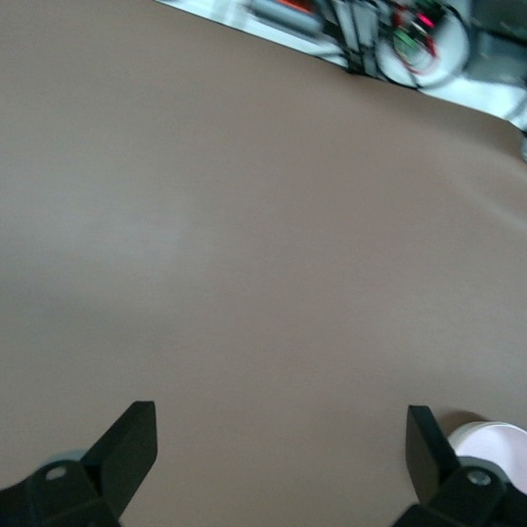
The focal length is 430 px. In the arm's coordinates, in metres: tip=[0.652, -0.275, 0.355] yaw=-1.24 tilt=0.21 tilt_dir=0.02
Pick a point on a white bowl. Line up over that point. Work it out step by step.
White bowl: pixel (501, 444)
Spot straight below the gripper: (283, 353)
Error right in the picture: about 0.256 m
Error up in the picture: about -0.113 m
Picture right, in the arm's axes = (cos(yaw), sin(yaw)) = (cos(-1.24), sin(-1.24)) = (0.325, -0.946)
Picture up, in the arm's axes = (-sin(yaw), cos(yaw)) = (0.946, 0.325)
Move = error right * picture right + error up * picture up = 0.256 * (0.325, -0.946) + (-0.113) * (0.946, 0.325) = (-0.024, -0.279) m
New position = tip + move = (0.652, -0.275) + (-0.024, -0.279) = (0.628, -0.554) m
Distance to move = sqrt((-0.024)^2 + (-0.279)^2) = 0.280 m
Lined up before the move (within 0.02 m)? 0.280 >= 0.02, so no
